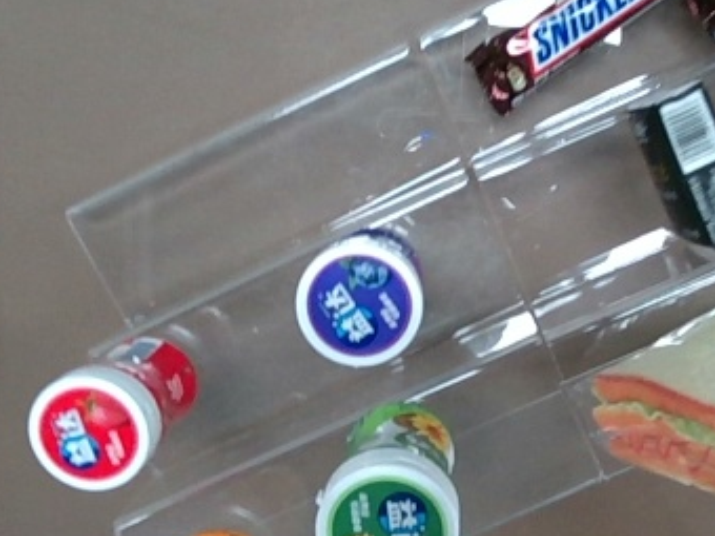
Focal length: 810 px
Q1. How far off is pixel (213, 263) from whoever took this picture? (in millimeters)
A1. The distance from the camera to pixel (213, 263) is 537 mm.

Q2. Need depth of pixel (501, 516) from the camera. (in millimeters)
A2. The estimated depth of pixel (501, 516) from the camera is 387 mm.

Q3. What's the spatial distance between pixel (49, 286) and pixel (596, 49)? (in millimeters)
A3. The vector from pixel (49, 286) to pixel (596, 49) has a length of 379 mm.

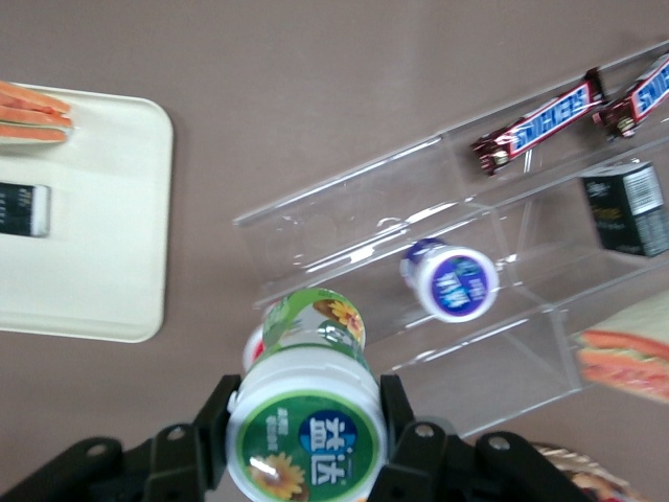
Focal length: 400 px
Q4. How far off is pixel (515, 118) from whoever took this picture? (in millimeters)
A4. The distance from the camera to pixel (515, 118) is 441 mm.

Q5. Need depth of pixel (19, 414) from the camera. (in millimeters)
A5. The estimated depth of pixel (19, 414) from the camera is 469 mm.

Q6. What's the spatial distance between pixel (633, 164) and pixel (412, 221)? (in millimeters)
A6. The vector from pixel (633, 164) to pixel (412, 221) has a length of 207 mm.

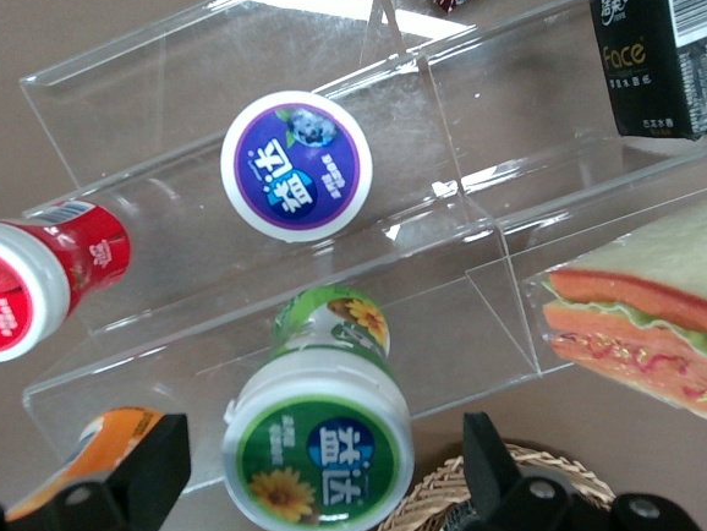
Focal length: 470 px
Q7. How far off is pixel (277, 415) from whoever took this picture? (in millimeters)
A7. The distance from the camera to pixel (277, 415) is 129 mm.

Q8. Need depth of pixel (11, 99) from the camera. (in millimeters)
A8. The estimated depth of pixel (11, 99) from the camera is 327 mm.

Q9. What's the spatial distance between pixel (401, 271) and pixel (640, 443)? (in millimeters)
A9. The vector from pixel (401, 271) to pixel (640, 443) has a length of 330 mm.

